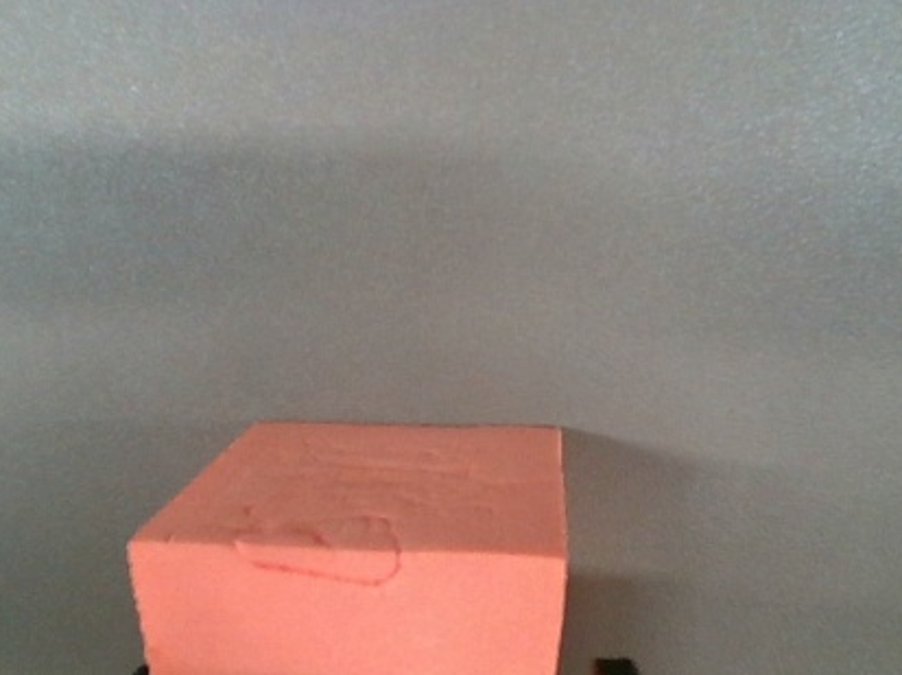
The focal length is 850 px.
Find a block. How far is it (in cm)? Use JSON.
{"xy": [348, 590], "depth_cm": 11.5}
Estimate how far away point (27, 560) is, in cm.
17.9
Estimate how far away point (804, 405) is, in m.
0.155
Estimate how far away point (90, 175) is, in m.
0.156
